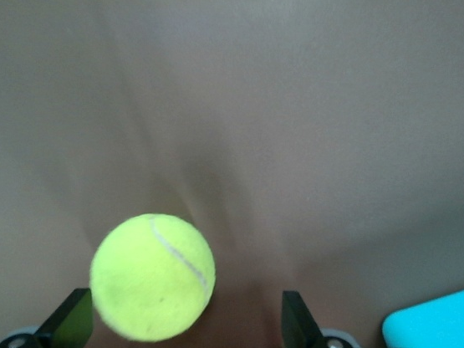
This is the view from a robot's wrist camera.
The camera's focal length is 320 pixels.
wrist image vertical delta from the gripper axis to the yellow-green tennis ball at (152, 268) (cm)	up: 1.7
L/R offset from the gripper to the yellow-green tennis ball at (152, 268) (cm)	left: 1.8
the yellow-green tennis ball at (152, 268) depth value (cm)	15.7
